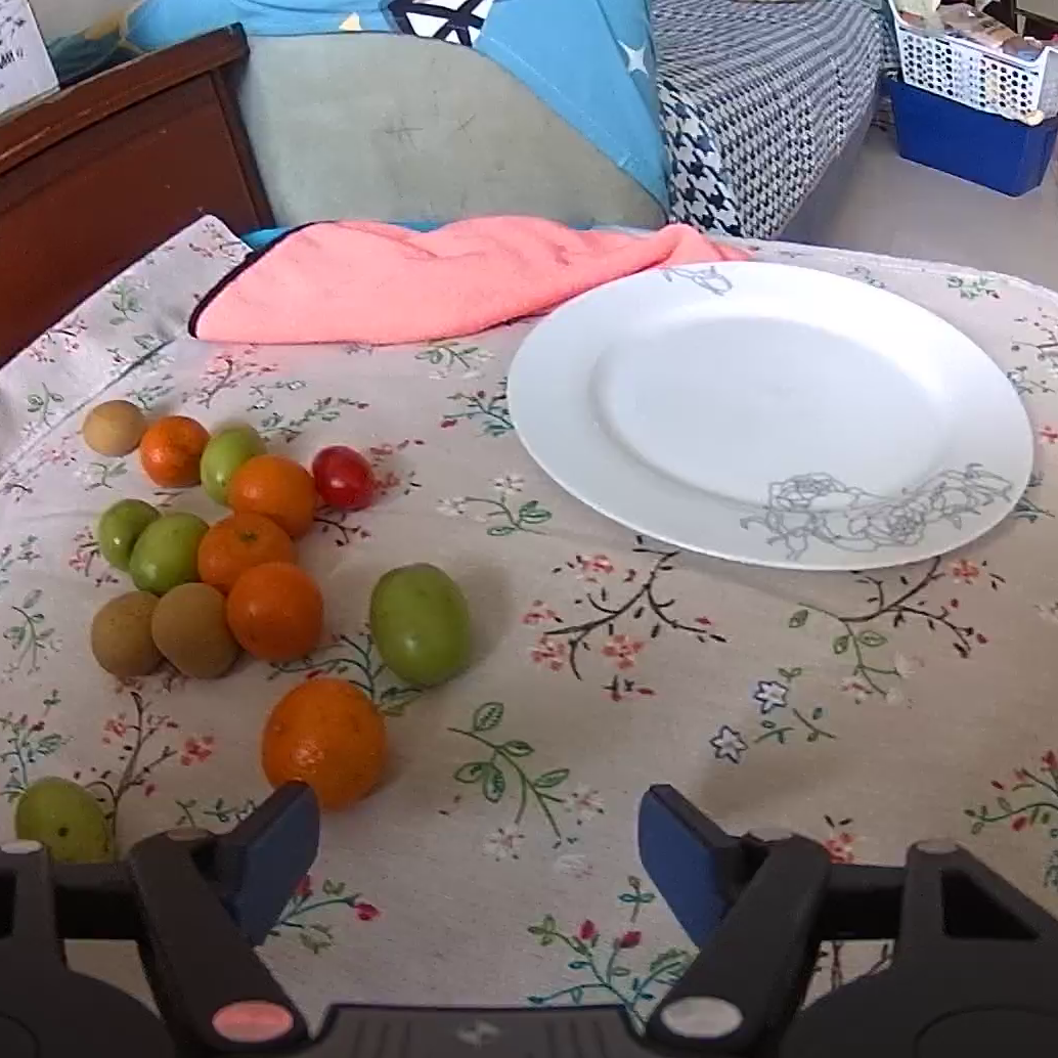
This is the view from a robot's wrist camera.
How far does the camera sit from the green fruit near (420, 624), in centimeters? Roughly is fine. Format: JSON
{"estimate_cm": 20}
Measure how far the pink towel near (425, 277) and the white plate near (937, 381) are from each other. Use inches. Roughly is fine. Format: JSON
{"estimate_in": 10}
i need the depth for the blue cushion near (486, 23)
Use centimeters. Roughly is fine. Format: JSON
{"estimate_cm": 35}
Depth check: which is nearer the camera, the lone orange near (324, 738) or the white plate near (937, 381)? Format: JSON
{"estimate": "lone orange"}
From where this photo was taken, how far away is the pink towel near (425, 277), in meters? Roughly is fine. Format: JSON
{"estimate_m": 0.35}
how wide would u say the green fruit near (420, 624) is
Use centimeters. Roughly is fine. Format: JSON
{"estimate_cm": 3}
